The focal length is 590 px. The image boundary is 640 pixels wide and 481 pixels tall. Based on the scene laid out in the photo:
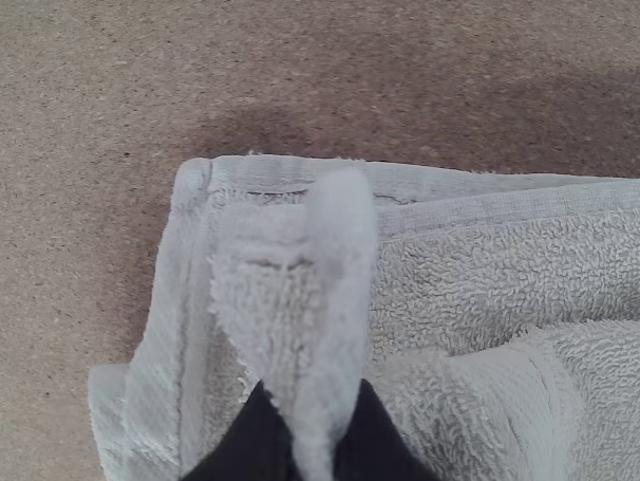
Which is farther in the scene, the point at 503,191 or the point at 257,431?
the point at 503,191

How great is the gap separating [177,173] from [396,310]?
2.57 inches

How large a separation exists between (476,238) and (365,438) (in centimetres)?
8.8

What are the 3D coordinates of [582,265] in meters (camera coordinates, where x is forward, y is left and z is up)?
(0.140, -0.070, -0.006)

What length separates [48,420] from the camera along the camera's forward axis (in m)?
0.171

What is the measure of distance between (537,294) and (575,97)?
6.2 cm

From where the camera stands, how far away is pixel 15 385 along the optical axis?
170 millimetres

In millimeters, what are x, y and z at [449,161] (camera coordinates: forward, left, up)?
(158, -36, 22)

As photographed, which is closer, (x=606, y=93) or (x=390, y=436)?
(x=390, y=436)

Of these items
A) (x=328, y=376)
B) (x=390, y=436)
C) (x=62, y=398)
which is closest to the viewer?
(x=390, y=436)

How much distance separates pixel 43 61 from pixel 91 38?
0.059 ft

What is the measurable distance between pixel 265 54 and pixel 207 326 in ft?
0.246

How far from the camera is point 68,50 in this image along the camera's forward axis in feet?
0.501

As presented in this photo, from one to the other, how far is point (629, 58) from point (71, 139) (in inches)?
6.89

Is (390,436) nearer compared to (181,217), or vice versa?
(390,436)

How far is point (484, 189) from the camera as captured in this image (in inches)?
5.93

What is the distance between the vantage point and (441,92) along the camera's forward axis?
0.155 meters

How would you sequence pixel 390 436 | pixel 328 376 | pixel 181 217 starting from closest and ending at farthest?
pixel 390 436 < pixel 328 376 < pixel 181 217

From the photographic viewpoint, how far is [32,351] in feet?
0.550

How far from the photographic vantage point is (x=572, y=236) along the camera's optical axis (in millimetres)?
142

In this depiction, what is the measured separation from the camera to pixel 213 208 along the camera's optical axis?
143 millimetres

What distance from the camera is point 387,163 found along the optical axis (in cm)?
15.4

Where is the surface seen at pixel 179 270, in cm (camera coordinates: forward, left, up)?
(13.8, 3.4, -0.7)
